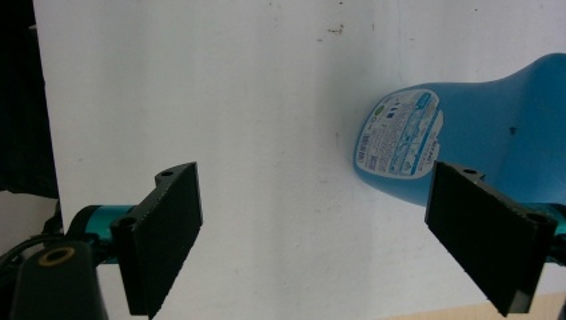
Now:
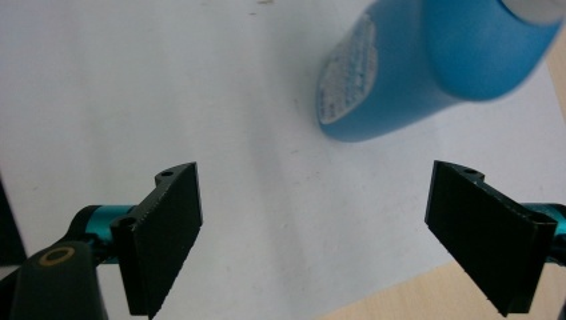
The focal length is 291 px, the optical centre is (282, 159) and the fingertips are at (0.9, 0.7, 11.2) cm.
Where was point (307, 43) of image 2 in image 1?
[364, 82]
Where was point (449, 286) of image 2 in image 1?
out of view
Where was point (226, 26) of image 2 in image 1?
[291, 46]
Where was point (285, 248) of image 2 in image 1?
[291, 266]
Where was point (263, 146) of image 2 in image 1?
[296, 169]
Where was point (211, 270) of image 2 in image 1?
[220, 269]
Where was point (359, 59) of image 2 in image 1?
[417, 138]
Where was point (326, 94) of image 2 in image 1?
[370, 142]
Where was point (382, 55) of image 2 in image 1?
[442, 151]
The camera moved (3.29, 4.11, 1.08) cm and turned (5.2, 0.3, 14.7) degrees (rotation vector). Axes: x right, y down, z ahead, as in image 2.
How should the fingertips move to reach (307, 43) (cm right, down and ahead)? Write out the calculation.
In image 1: (364, 82)
Lens distortion: small
Without the rotation = (364, 82) rotated by (-5.2, -0.3, -14.7) degrees = (342, 92)
Parallax in y = 92 - 43 = 49 px
Pixels from centre = 92 - 159 = -67 px
Depth = (focal length · move down - pixels from centre · move ahead) / parallax = (291 · 4.11 - (-67) · 1.08) / 49 = (1196.01 - (-72.36)) / 49 = 1268.37 / 49 = 25.9 cm
Right of the camera = (x - centre x) · depth / focal length = (307 - 282) · 25.9 / 291 = 2.2 cm
Down from the camera = (y - centre y) · depth / focal length = (43 - 159) · 25.9 / 291 = -10.3 cm
From the fingertips = (right, down, depth) - fingertips = (2.2, -10.3, 25.9) - (0.9, 0.7, 11.2) = (1.3, -11.0, 14.7) cm
Between the fingers? no
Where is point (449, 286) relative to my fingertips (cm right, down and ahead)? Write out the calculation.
In image 1: out of view, so can't triangulate
Depth ≈ 27.1 cm
Right of the camera ≈ 15.7 cm
Down from the camera ≈ 11.9 cm
From the fingertips = (right, down, depth) - fingertips = (15.7, 11.9, 27.1) - (0.9, 0.7, 11.2) = (14.8, 11.2, 15.9) cm
Between the fingers? no
